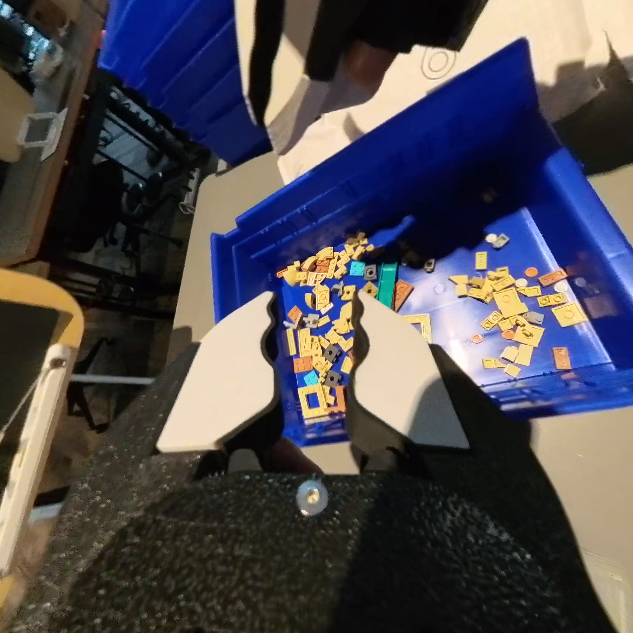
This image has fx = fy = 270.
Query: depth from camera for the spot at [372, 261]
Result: approx. 11.4 inches
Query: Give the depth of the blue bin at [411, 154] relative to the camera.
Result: approx. 8.8 inches
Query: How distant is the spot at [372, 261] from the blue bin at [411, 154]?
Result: approx. 4.1 inches
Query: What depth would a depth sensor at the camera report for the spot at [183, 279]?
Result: approx. 18.0 inches
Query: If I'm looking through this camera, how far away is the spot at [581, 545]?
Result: approx. 7.1 inches
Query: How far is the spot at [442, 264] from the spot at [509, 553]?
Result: approx. 9.7 inches
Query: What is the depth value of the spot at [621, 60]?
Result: approx. 7.9 inches
